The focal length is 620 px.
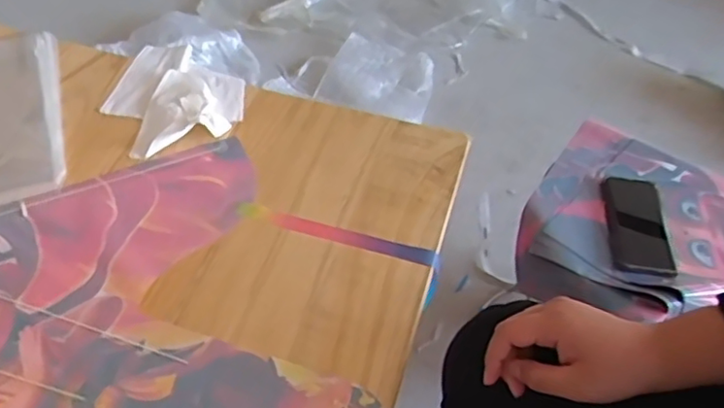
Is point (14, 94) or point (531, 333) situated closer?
point (531, 333)

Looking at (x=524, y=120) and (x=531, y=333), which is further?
(x=524, y=120)

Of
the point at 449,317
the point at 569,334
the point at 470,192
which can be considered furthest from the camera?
the point at 470,192

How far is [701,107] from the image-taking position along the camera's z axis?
1.523 metres

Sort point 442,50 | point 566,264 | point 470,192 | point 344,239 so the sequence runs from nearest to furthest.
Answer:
point 344,239, point 566,264, point 470,192, point 442,50

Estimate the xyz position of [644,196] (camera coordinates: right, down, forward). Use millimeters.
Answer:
(392, -10, 861)

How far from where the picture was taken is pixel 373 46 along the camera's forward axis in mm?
1620

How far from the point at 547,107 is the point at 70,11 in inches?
58.61

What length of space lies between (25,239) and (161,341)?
212 millimetres

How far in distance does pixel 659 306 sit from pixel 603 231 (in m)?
0.120

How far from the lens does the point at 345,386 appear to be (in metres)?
0.584

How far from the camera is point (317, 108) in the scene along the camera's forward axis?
2.724 ft

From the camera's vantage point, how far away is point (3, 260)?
665 mm

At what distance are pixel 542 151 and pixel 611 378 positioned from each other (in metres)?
1.071

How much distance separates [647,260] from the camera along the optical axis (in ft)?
2.549

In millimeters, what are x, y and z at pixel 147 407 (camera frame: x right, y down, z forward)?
(-196, 185, 566)

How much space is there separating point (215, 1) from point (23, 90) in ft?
3.494

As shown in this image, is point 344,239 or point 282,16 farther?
point 282,16

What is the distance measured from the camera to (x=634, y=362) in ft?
1.560

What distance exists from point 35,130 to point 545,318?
0.629 metres

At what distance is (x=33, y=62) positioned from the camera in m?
0.832

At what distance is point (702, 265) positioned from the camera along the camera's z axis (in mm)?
784

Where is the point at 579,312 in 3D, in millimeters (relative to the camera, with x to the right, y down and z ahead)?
(174, 86, 495)
